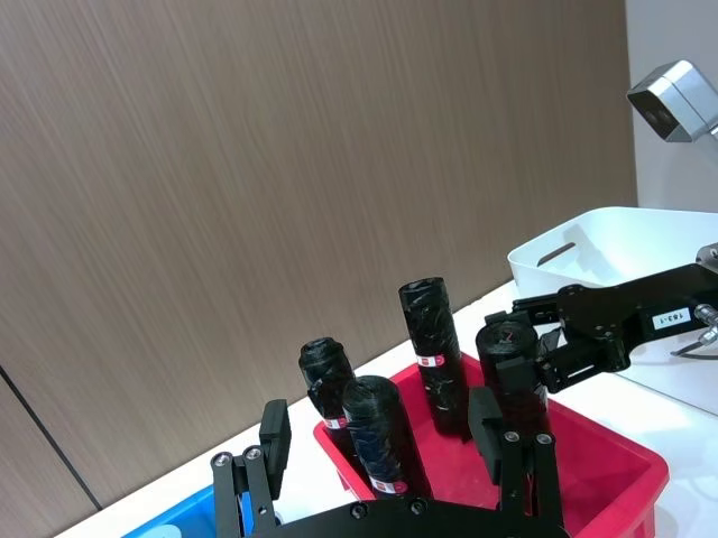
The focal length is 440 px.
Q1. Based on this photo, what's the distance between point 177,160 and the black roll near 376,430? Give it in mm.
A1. 365 mm.

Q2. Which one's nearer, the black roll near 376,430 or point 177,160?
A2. The black roll near 376,430.

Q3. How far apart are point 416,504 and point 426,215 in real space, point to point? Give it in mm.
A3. 547 mm.

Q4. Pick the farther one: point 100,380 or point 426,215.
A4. Point 426,215.

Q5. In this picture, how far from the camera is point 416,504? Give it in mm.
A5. 121 mm.

